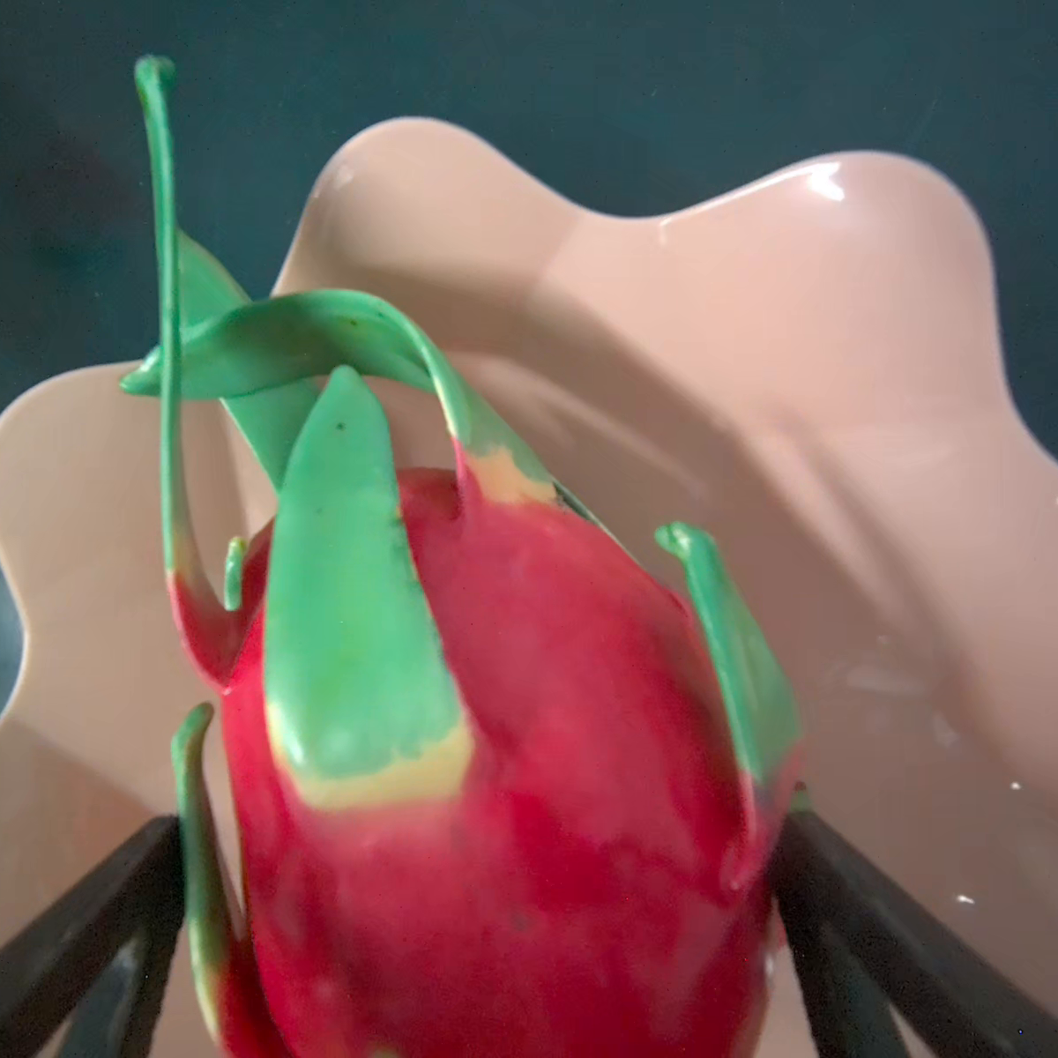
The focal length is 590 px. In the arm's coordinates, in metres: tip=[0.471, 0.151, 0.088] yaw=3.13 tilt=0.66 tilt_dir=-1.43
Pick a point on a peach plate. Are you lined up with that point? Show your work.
Peach plate: at (743, 365)
Where the gripper would land if it went straight down: (504, 772)
Error right in the picture ≈ 0.057 m
Error up in the picture ≈ 0.094 m
Picture right, in the arm's axes = (cos(yaw), sin(yaw)) = (cos(3.13), sin(3.13)) = (-1.000, 0.012)
Picture up, in the arm's axes = (-sin(yaw), cos(yaw)) = (-0.012, -1.000)
Move = error right × picture right + error up × picture up = 0.057 × (-1.000, 0.012) + 0.094 × (-0.012, -1.000) = (-0.058, -0.093) m
Goal = tip + move = (0.471, 0.151) + (-0.058, -0.093) = (0.413, 0.058) m
Length of the move = √((-0.058)² + (-0.093)²) = 0.110 m
Lined up (within 0.02 m)? 0.110 ≥ 0.02, so no
